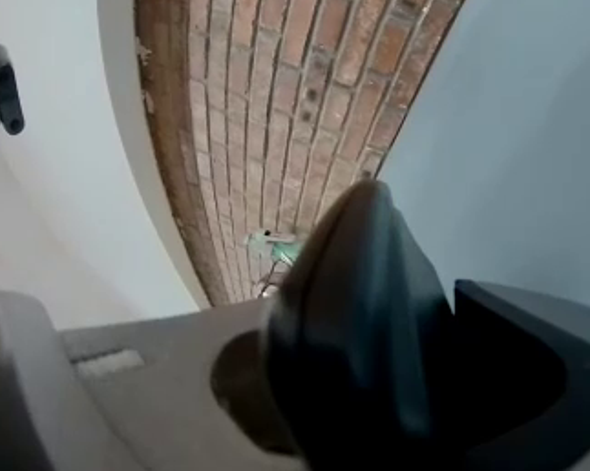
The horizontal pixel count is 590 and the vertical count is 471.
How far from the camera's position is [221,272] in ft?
5.227

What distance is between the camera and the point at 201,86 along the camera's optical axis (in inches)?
24.88

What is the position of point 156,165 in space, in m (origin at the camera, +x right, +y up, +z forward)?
(-0.465, 0.201, 0.934)

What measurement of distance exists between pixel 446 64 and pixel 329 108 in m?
0.275

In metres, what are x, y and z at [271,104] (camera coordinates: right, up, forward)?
(-0.067, 0.280, 0.593)

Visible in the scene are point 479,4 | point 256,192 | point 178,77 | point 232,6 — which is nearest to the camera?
point 479,4

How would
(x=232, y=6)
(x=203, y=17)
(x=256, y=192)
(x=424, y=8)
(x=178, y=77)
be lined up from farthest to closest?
(x=256, y=192), (x=178, y=77), (x=203, y=17), (x=232, y=6), (x=424, y=8)

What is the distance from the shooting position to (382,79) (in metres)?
0.438

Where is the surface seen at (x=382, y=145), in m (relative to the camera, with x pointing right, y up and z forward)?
(0.183, 0.193, 0.564)

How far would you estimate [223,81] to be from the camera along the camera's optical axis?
1.944 feet

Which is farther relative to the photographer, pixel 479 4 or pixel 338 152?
pixel 338 152

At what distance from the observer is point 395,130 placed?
1.700 feet

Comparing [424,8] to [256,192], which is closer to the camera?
[424,8]

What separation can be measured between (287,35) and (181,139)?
1.622 ft

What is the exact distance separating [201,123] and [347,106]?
41.3cm

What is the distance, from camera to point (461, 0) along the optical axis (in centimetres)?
26.5

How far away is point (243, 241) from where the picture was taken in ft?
3.909

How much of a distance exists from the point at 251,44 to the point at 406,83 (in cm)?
32.4

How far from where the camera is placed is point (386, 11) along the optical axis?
33.5cm

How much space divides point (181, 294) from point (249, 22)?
156.2cm

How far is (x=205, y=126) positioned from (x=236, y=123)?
0.110m

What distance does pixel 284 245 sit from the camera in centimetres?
91.9

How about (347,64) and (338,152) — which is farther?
(338,152)
